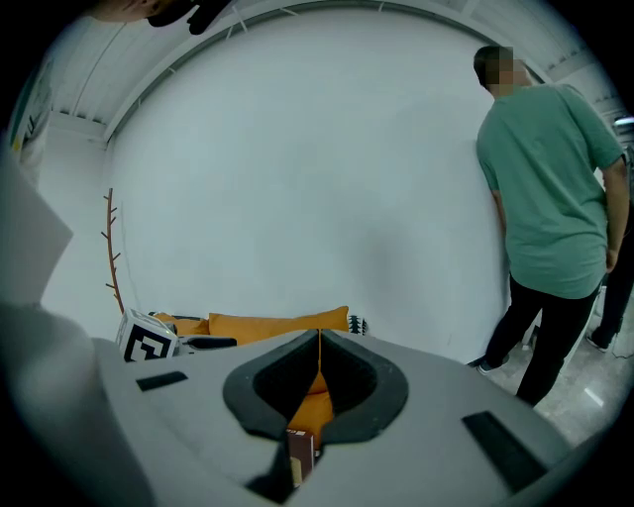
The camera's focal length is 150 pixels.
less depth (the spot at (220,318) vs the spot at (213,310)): The spot at (220,318).
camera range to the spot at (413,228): 508 mm.
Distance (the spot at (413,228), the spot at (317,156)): 450 mm.
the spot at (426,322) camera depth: 563 mm.
